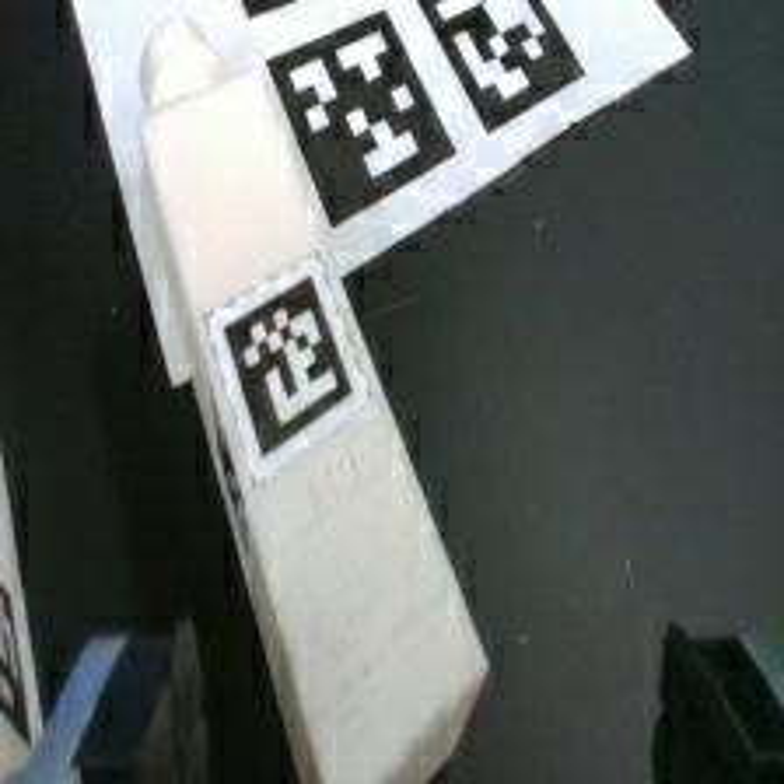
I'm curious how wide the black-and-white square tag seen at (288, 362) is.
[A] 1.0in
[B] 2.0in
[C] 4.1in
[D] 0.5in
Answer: [A] 1.0in
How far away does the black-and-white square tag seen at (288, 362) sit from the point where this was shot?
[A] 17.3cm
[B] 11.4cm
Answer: [B] 11.4cm
